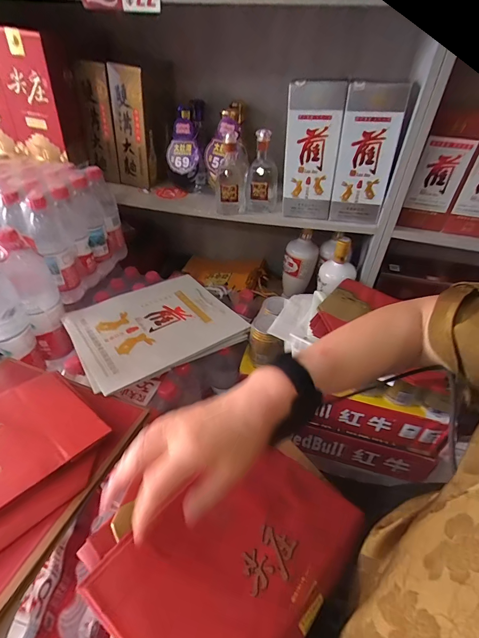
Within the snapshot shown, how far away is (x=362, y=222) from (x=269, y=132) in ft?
0.873

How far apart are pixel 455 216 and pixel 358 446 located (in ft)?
1.617

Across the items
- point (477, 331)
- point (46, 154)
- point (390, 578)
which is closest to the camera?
point (390, 578)

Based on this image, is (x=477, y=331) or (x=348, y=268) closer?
(x=477, y=331)

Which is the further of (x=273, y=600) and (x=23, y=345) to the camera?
(x=23, y=345)

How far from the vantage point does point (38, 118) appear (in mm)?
753

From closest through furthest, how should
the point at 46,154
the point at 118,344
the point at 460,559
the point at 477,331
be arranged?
1. the point at 460,559
2. the point at 477,331
3. the point at 118,344
4. the point at 46,154

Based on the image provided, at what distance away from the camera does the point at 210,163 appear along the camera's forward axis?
0.786 meters

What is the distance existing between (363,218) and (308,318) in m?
0.257

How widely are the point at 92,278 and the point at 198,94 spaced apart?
59.3cm

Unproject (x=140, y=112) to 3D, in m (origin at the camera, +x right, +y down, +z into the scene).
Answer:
(-0.222, -0.465, 0.761)

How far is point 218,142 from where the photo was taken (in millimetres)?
764

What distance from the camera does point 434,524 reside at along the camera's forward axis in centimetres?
26.3

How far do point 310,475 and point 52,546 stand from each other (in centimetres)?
31.1

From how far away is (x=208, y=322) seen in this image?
0.669 metres

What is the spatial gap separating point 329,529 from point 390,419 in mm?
296

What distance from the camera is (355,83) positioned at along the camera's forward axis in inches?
23.39

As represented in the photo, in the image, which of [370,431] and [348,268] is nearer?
[370,431]

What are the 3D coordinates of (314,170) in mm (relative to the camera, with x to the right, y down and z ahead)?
(152, -301, 684)

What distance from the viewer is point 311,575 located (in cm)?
34.4

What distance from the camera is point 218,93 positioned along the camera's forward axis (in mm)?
914

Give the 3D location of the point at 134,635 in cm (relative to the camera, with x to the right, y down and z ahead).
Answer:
(-8.7, 26.0, 27.9)

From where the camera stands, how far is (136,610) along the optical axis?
0.291 meters
